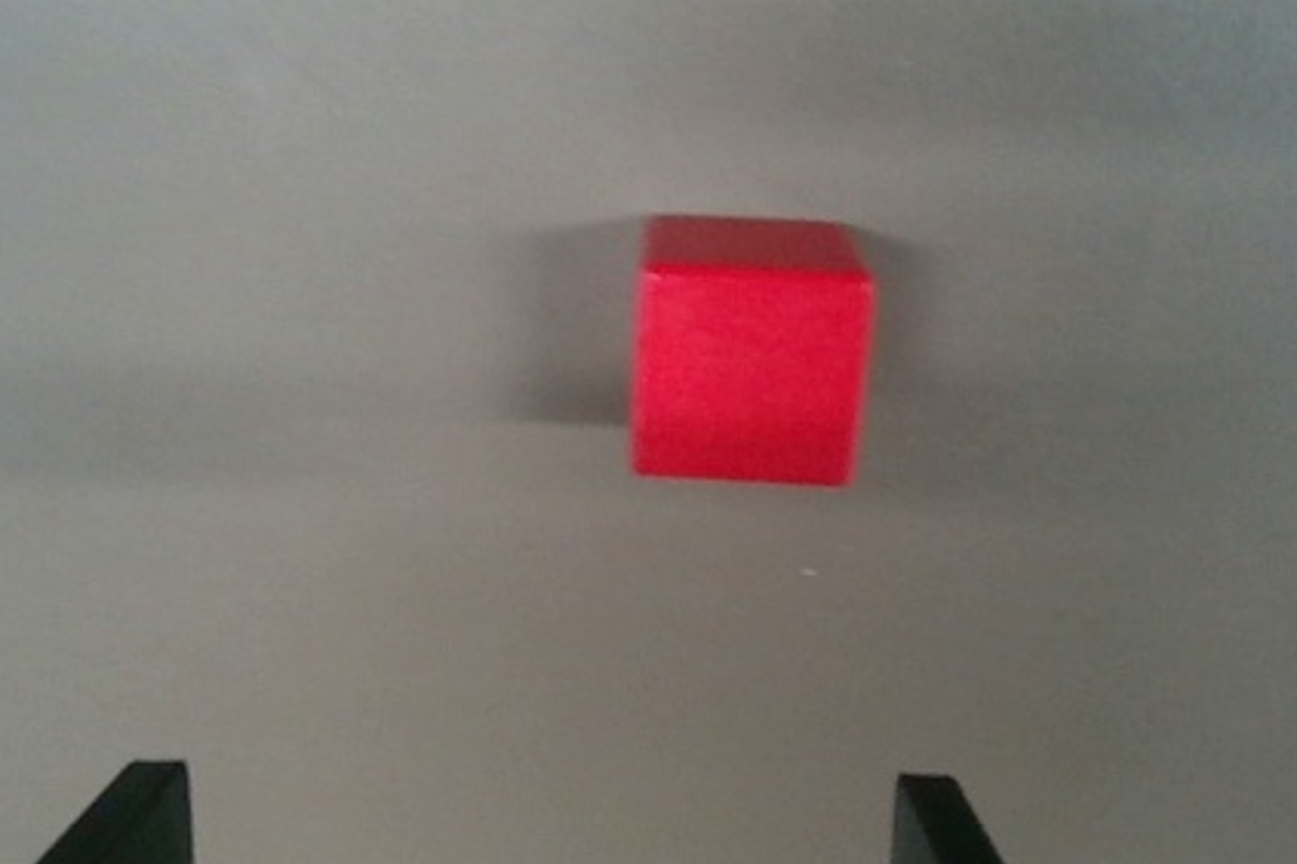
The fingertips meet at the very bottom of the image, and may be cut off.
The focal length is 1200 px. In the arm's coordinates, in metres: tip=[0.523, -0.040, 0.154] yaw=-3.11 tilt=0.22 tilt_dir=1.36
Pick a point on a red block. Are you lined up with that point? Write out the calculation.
Red block: pixel (754, 312)
Going straight down, the gripper lands at: (609, 445)
Error right in the image ≈ 0.036 m
Error up in the image ≈ 0.048 m
Image right, in the arm's axes = (cos(yaw), sin(yaw)) = (cos(-3.11), sin(-3.11)) = (-1.000, -0.032)
Image up, in the arm's axes = (-sin(yaw), cos(yaw)) = (0.032, -1.000)
Move = error right × image right + error up × image up = 0.036 × (-1.000, -0.032) + 0.048 × (0.032, -1.000) = (-0.034, -0.049) m
Goal = tip + move = (0.523, -0.040) + (-0.034, -0.049) = (0.489, -0.089) m
Distance to move = √((-0.034)² + (-0.049)²) = 0.060 m
Lined up (within 0.02 m)? 0.060 ≥ 0.02, so no
